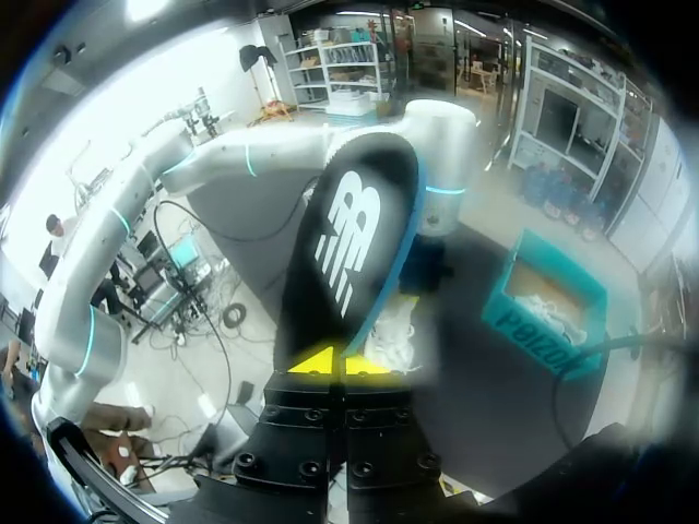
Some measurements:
- distance from camera to the point at <436, 127>: 0.22 metres
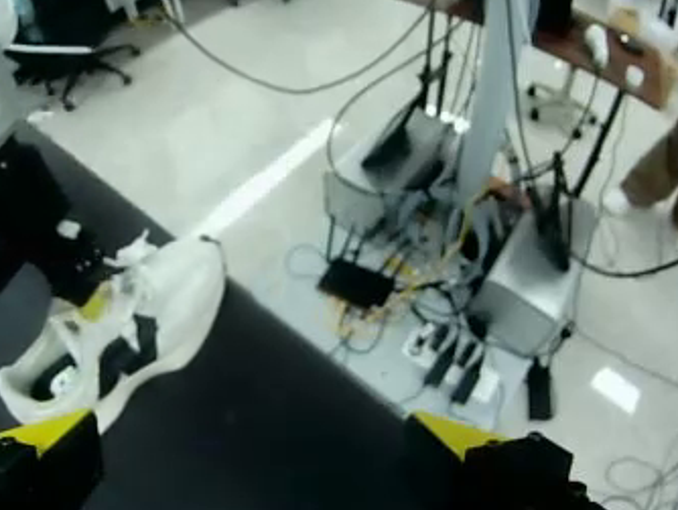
- distance from camera to the point at <70, 273>: 0.28 metres
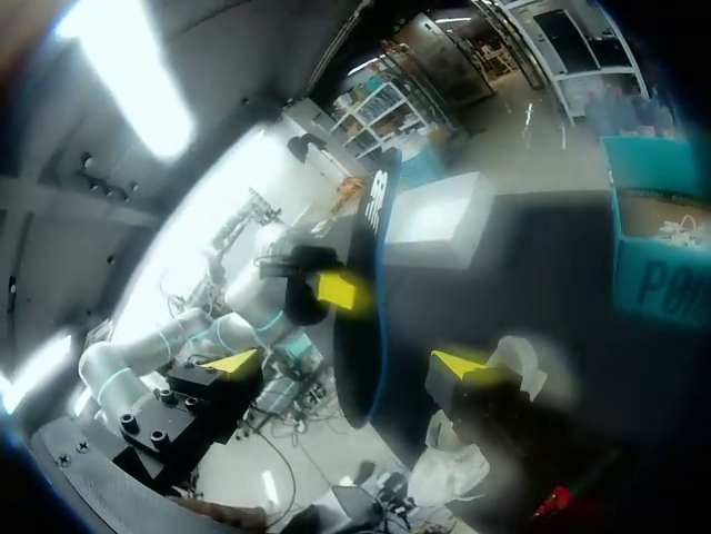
- distance from camera to the point at <347, 290>: 0.21 metres
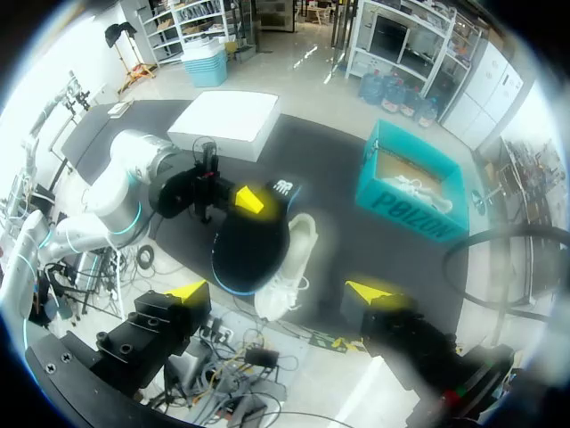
- distance from camera to the point at <251, 145>: 0.56 metres
